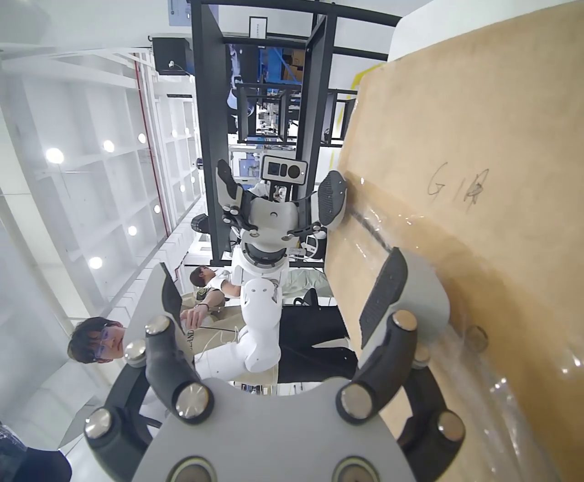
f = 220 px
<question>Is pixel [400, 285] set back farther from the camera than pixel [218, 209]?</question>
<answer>Nope</answer>
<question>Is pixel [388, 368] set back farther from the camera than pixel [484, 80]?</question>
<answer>Nope</answer>
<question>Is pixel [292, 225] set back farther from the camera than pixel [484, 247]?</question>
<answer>Yep</answer>
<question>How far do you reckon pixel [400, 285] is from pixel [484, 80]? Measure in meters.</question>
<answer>0.099</answer>
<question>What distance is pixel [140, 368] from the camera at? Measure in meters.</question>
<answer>0.071</answer>
